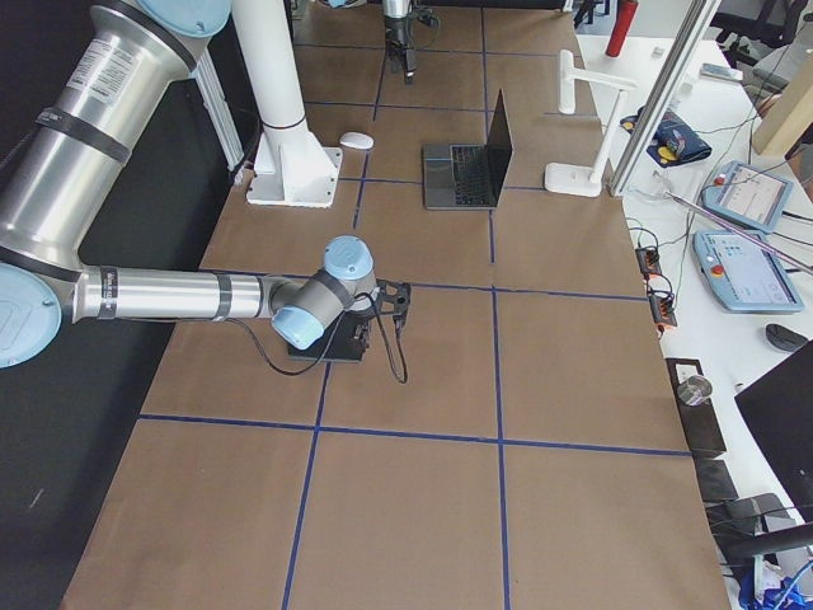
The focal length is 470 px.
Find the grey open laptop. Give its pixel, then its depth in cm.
(464, 177), 147.4 cm
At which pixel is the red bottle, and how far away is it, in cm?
(624, 18), 200.1 cm
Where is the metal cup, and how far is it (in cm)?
(694, 390), 108.1 cm
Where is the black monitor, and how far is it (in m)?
(775, 411), 0.913 m
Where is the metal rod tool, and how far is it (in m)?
(690, 205), 1.555 m
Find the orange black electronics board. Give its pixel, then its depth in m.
(661, 305), 1.289 m
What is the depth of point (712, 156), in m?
1.704
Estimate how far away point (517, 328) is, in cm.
116.8
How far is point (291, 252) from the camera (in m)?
1.310
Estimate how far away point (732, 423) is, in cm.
113.3
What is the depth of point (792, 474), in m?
0.894
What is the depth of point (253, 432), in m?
1.018
